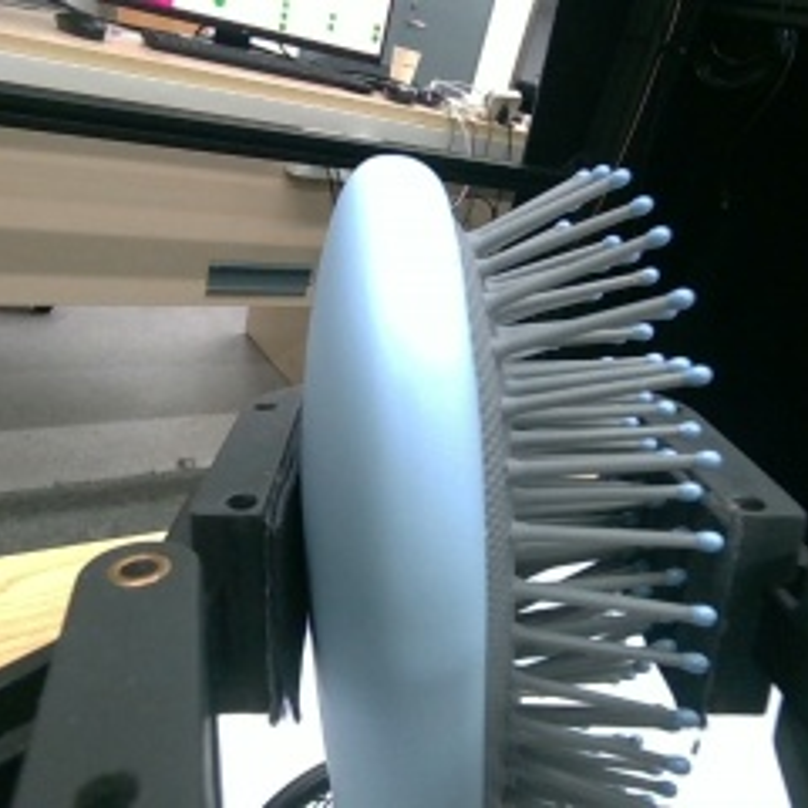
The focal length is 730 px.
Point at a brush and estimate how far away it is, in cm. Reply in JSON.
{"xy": [496, 473], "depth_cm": 7.5}
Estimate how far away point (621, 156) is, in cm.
123.6
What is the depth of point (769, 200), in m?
1.246
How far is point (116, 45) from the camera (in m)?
1.194
